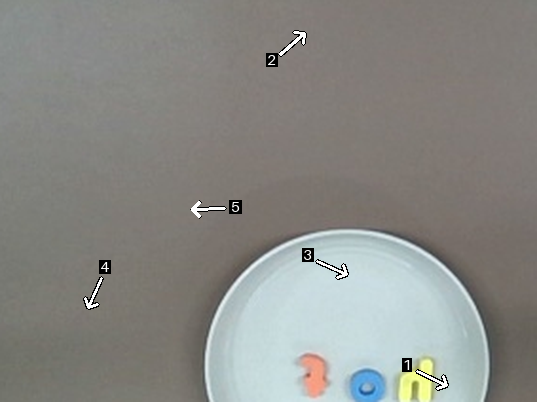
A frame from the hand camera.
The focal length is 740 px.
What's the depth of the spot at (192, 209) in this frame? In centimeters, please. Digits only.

53.2

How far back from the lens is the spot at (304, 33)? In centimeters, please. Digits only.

50.5

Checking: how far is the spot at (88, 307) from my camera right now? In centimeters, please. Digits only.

55.1

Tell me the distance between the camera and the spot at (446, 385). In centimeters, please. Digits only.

52.2

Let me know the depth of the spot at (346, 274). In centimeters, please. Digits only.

52.3

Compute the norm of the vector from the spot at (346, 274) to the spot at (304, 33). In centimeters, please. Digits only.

17.2

